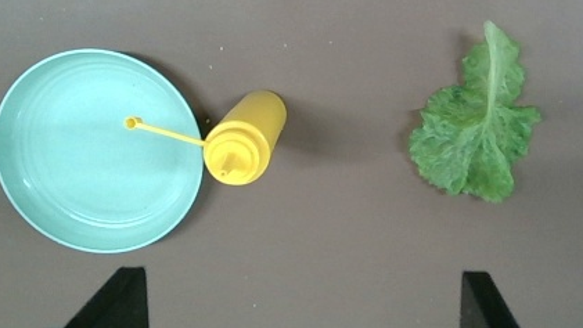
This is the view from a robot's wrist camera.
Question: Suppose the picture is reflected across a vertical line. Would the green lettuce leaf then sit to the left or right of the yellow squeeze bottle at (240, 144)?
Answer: left

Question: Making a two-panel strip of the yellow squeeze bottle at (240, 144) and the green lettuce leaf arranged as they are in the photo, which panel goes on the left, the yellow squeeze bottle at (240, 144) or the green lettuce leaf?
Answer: the yellow squeeze bottle

